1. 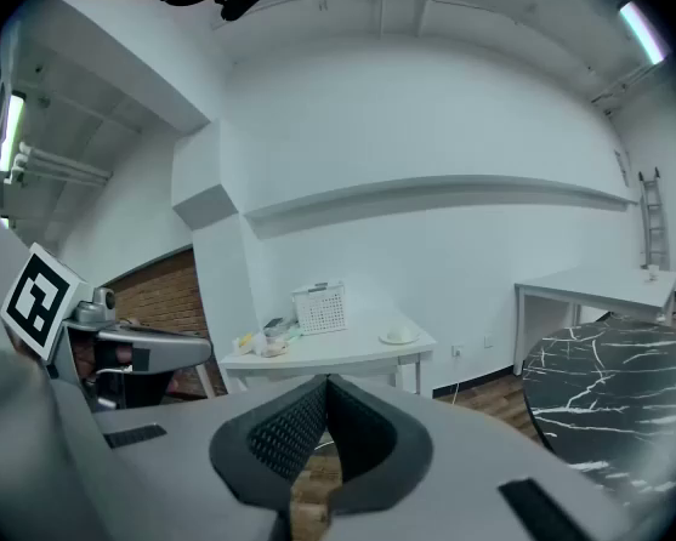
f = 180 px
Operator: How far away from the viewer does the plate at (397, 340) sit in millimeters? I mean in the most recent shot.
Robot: roughly 593 mm
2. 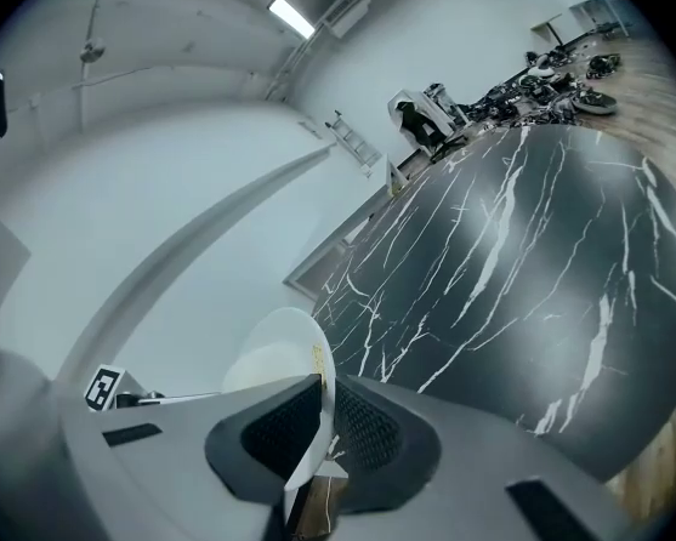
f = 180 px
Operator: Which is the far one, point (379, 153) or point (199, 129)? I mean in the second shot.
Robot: point (379, 153)
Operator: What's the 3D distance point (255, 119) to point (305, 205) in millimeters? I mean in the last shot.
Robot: roughly 1696 mm
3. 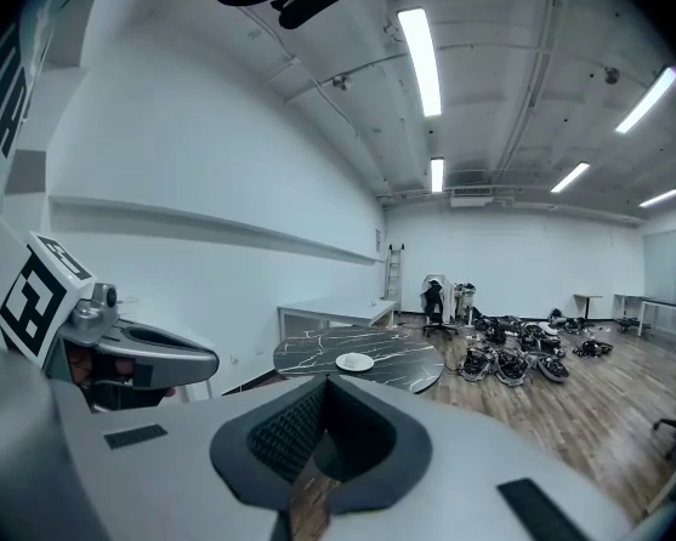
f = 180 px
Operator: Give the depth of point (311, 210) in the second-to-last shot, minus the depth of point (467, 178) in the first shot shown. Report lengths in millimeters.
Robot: 1104 mm
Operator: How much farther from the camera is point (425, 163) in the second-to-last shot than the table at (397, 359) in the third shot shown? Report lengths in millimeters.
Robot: 2076 mm
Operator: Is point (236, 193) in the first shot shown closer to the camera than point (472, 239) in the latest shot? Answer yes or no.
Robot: yes
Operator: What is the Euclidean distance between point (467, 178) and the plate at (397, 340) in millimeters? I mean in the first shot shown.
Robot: roughly 1096 mm
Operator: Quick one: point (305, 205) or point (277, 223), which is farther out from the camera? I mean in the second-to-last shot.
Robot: point (305, 205)
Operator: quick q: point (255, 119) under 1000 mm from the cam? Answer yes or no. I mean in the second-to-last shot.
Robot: no
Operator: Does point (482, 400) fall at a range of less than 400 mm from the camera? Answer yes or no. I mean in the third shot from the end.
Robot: no
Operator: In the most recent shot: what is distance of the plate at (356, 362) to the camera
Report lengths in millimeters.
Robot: roughly 701 mm
